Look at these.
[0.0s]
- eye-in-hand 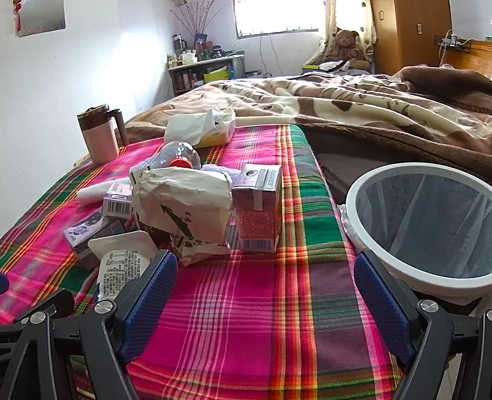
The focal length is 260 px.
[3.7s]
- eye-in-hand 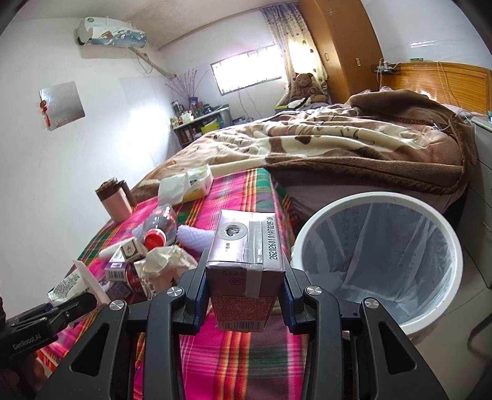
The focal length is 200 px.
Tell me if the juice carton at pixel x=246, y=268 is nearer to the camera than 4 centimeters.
no
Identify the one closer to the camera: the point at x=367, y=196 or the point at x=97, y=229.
the point at x=367, y=196
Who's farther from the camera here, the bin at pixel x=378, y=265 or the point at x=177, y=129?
the point at x=177, y=129
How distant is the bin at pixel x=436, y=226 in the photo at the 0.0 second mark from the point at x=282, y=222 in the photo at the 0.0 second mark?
26.8 centimeters
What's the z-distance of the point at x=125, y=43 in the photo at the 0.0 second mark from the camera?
164.7 centimeters
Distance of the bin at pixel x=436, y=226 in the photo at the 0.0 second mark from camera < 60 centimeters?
yes
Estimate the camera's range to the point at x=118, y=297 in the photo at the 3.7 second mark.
23.7 centimeters
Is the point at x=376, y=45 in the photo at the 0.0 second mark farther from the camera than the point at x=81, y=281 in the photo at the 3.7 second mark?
yes
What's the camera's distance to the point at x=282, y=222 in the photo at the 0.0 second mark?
28.0 centimeters
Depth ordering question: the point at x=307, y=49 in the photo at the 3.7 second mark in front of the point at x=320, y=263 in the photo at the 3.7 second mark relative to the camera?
no
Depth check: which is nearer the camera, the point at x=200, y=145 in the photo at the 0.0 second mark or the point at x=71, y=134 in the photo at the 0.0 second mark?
the point at x=200, y=145 in the photo at the 0.0 second mark
